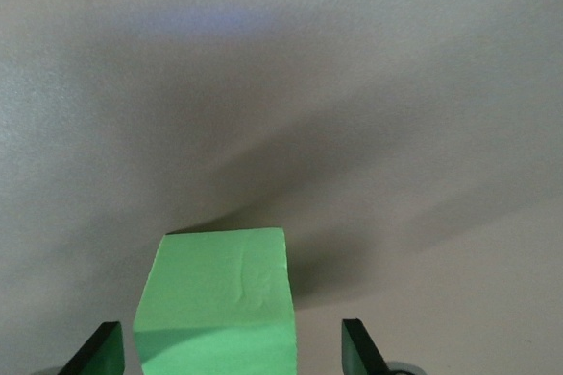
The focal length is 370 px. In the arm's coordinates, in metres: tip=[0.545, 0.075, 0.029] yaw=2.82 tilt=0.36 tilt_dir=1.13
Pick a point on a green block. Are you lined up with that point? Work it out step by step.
Green block: pixel (215, 331)
Going straight down, the gripper lands at: (233, 324)
Offset right in the image ≈ -0.002 m
Offset up in the image ≈ 0.029 m
Image right, in the arm's axes = (cos(yaw), sin(yaw)) = (cos(2.82), sin(2.82)) = (-0.949, 0.316)
Image up, in the arm's axes = (-sin(yaw), cos(yaw)) = (-0.316, -0.949)
Move = offset right × image right + offset up × image up = -0.002 × (-0.949, 0.316) + 0.029 × (-0.316, -0.949) = (-0.007, -0.028) m
New position = tip + move = (0.545, 0.075) + (-0.007, -0.028) = (0.538, 0.047) m
Length of the move = √((-0.007)² + (-0.028)²) = 0.029 m
Lined up (within 0.02 m)? 0.029 ≥ 0.02, so no
